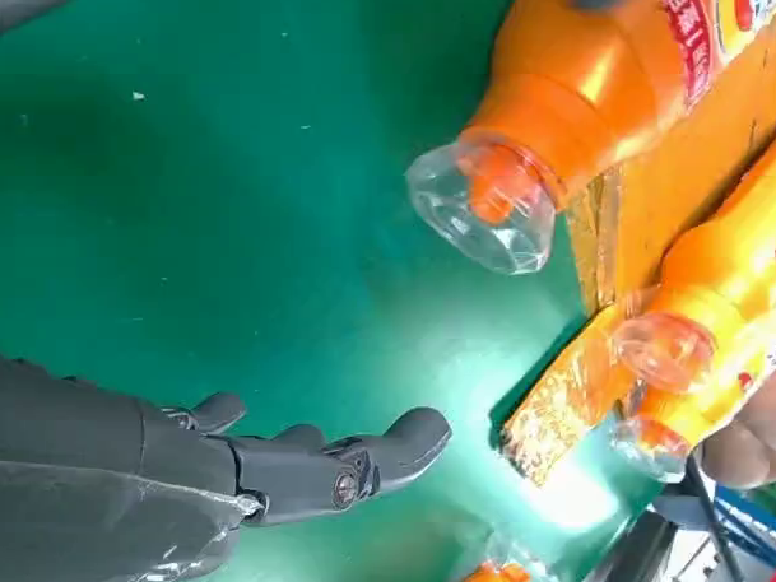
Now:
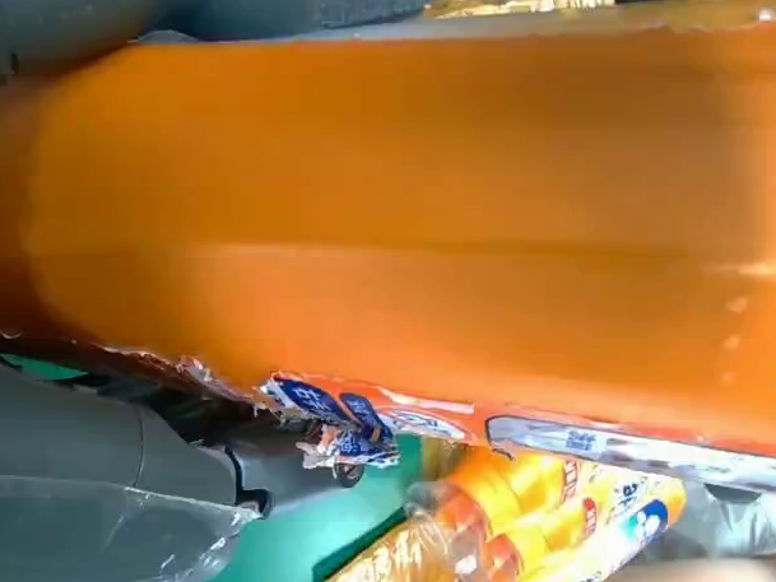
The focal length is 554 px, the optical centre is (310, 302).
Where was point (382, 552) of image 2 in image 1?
[555, 377]
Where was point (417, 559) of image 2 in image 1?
[591, 372]
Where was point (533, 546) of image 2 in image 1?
[722, 319]
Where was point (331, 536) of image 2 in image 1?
[500, 376]
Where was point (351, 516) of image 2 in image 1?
[514, 350]
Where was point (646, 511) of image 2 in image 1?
out of view
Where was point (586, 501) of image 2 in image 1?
out of view
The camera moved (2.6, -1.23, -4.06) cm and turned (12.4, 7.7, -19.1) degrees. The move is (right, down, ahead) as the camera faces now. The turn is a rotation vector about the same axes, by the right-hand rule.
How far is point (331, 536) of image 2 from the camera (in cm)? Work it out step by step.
In image 1: (500, 376)
Lens distortion: small
With the camera's turn undone = (500, 376) rotated by (-12.4, -7.7, 19.1) degrees = (375, 546)
Parallax in x = 375 - 331 = 44 px
Pixels from centre = 375 - 310 = 65 px
Depth = (focal length * move right - pixels from centre * move ahead) / parallax = (554 * 2.6 - 65 * (-4.06)) / 44 = (1440.4 - (-263.9)) / 44 = 1704.3 / 44 = 38.7 cm
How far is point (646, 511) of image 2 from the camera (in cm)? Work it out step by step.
In image 1: out of view, so can't triangulate
Depth ~ 52.6 cm
